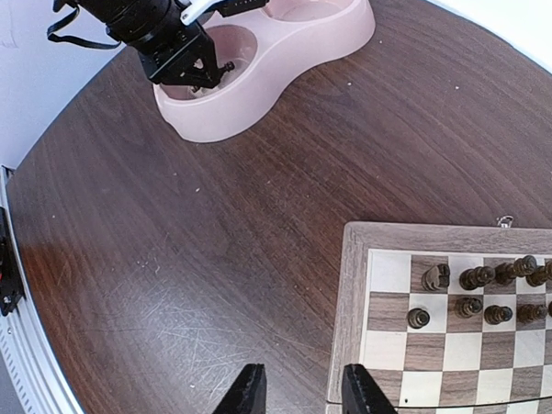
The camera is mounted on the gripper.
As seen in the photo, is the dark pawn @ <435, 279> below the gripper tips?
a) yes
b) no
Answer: b) no
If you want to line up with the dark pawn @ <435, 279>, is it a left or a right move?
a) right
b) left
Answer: a) right
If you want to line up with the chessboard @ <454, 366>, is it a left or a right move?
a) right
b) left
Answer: a) right
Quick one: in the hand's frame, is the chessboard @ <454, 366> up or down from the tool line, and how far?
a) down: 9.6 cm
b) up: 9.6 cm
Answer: a) down: 9.6 cm
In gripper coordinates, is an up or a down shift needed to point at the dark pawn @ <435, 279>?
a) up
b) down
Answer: b) down
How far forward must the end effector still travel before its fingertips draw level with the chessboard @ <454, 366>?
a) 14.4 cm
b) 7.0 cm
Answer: b) 7.0 cm
